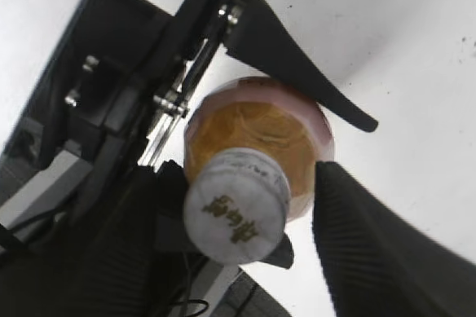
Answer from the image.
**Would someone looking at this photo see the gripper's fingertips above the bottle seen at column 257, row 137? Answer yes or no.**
No.

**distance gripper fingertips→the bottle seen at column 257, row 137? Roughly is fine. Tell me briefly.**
The separation between the fingertips and the bottle seen at column 257, row 137 measures 0.03 m.

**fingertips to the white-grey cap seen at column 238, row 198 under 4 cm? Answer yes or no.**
yes

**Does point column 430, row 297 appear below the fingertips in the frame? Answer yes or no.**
Yes.

